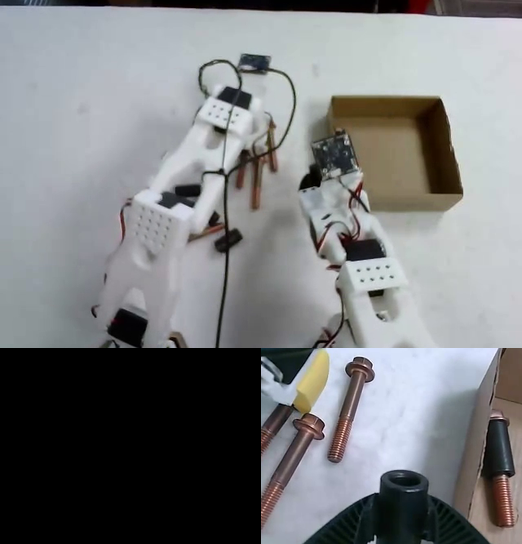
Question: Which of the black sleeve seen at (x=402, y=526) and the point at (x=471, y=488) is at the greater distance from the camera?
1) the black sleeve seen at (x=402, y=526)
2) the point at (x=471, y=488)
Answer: 2

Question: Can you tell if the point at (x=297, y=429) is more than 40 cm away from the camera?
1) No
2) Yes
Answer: 1

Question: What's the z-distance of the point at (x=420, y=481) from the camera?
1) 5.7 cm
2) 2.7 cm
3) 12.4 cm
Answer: 3

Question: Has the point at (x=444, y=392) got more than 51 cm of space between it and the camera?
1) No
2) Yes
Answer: 1

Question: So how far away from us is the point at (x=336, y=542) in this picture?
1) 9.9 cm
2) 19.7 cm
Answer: 1

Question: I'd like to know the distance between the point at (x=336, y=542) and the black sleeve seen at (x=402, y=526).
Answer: 2.9 cm

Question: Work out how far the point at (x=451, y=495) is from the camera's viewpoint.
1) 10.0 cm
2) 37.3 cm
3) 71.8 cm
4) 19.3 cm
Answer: 4

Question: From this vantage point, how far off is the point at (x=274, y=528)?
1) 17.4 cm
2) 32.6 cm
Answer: 1

